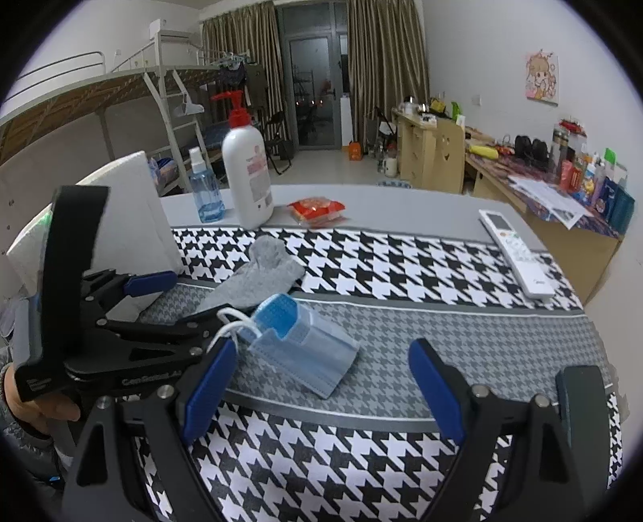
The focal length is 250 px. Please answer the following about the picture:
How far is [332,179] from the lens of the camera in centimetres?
248.6

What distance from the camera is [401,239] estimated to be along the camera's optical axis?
0.30m

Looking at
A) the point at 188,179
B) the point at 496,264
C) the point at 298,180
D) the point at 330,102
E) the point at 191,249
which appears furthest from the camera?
the point at 330,102

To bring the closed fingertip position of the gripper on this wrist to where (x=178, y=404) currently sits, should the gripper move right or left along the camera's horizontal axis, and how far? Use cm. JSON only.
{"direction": "left", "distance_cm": 4.8}

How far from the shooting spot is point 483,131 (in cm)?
136.4

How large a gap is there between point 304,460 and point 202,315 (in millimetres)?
118

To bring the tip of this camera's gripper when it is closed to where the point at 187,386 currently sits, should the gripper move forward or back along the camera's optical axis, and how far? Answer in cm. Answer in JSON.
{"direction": "back", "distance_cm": 5.7}

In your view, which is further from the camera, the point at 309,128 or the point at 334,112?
the point at 309,128

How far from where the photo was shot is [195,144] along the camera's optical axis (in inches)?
100.67

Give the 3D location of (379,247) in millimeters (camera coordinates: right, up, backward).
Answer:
(69, 32, -291)

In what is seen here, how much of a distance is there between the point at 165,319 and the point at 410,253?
0.28m

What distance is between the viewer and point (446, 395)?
0.235ft

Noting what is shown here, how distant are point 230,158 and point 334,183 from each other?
228.1cm

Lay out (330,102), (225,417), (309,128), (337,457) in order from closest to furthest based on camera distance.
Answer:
(337,457) < (225,417) < (330,102) < (309,128)

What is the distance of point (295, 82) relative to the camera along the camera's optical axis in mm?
2875

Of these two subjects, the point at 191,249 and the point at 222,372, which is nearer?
the point at 222,372

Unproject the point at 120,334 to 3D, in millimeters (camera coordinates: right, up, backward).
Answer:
(-123, -37, -110)

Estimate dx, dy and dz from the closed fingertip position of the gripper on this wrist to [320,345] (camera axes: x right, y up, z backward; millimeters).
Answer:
(-2, -3, -2)

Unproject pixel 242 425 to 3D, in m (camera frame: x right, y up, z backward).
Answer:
(-0.056, -0.108, -0.145)

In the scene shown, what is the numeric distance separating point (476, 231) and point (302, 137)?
3837 millimetres

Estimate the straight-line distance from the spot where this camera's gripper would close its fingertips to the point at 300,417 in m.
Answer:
0.07

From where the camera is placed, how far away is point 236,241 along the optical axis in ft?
1.06

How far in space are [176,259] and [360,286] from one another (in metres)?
0.21

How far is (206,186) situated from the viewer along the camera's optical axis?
0.34m

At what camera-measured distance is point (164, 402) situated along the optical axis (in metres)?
0.06

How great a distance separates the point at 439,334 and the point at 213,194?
373mm

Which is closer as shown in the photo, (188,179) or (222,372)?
(222,372)
